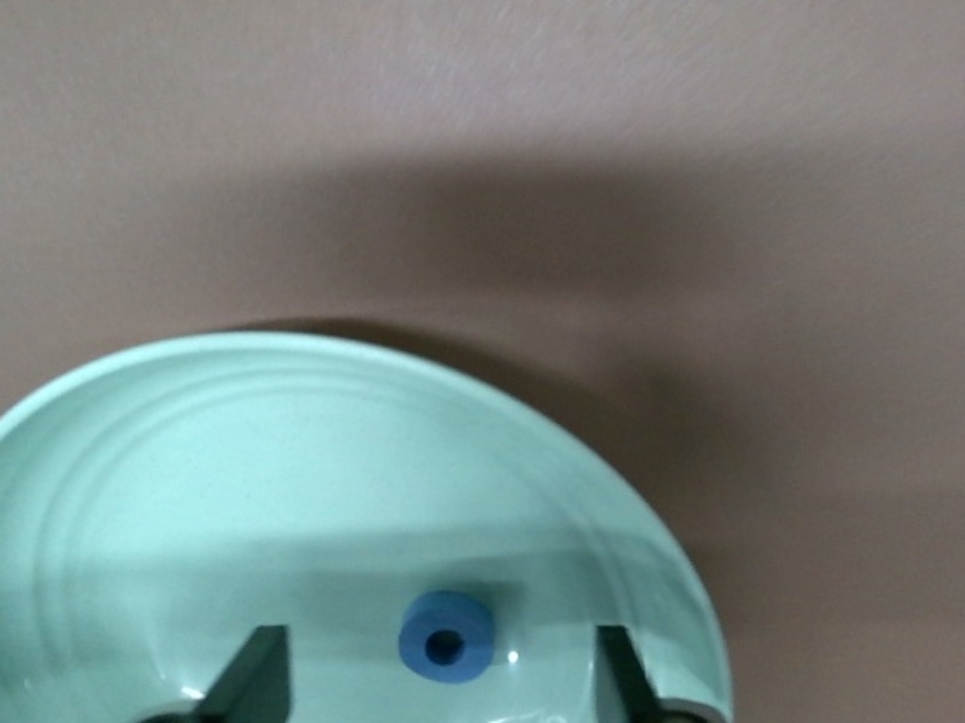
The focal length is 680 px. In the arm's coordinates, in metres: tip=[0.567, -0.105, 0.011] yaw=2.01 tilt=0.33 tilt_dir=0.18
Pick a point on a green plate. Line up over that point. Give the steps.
Green plate: at (133, 492)
Where the gripper would land: (445, 629)
Error right in the picture ~ -0.079 m
Error up in the picture ~ 0.034 m
Picture right, in the arm's axes = (cos(yaw), sin(yaw)) = (cos(2.01), sin(2.01)) = (-0.425, 0.905)
Picture up, in the arm's axes = (-sin(yaw), cos(yaw)) = (-0.905, -0.425)
Move = error right * picture right + error up * picture up = -0.079 * (-0.425, 0.905) + 0.034 * (-0.905, -0.425) = (0.003, -0.086) m
New position = tip + move = (0.567, -0.105) + (0.003, -0.086) = (0.570, -0.191) m
Length of the move = sqrt(0.003**2 + (-0.086)**2) = 0.086 m
Lined up before moving (within 0.02 m)? 0.086 >= 0.02, so no
